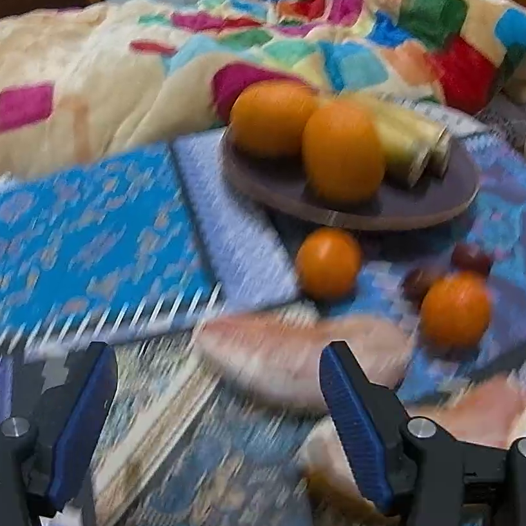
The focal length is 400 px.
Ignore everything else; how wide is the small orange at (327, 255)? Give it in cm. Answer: ~3.2 cm
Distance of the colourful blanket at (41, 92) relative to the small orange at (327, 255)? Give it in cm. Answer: ~48.2 cm
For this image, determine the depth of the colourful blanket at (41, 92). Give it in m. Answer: ~0.489 m
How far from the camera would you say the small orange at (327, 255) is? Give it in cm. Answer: ~19.0 cm
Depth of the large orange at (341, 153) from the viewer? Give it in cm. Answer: ~21.1 cm
